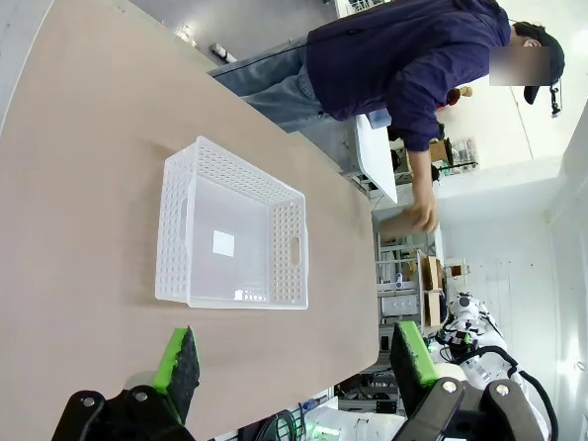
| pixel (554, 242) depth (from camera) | 360.0cm. |
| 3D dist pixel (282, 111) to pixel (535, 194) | 379.9cm. |
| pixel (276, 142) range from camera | 94.1cm. |
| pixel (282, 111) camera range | 118.3cm. |
